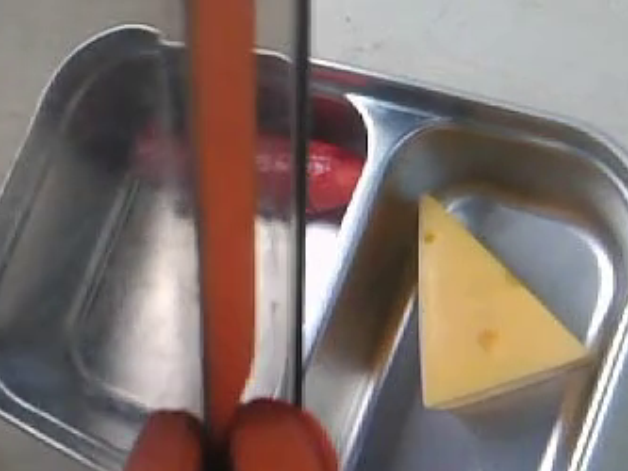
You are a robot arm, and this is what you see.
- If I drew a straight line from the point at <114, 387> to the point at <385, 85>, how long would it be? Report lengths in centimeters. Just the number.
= 17
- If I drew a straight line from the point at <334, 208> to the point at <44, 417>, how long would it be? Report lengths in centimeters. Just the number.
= 13
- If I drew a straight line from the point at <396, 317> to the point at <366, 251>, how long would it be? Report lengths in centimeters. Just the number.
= 4
